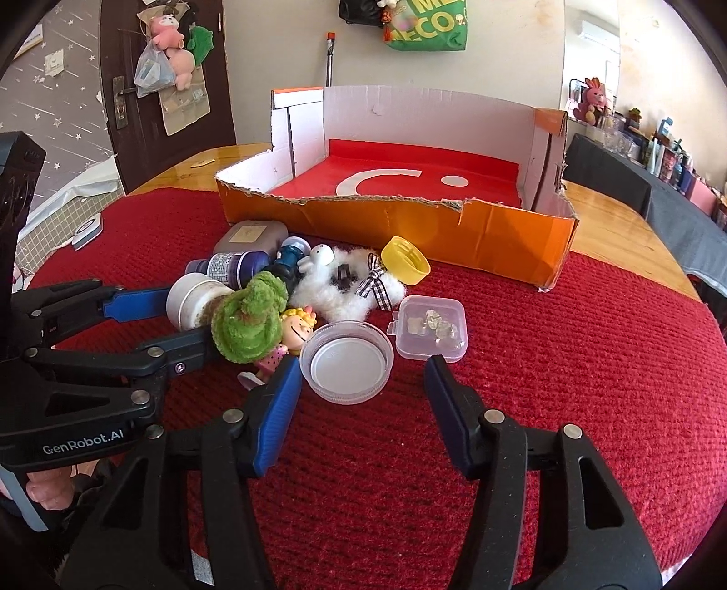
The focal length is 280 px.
Estimate the camera-relative 3D coordinates of the white plush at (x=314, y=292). Units: inches. Axes: x right, y down, z forward. [-1.0, 0.1, 5.9]
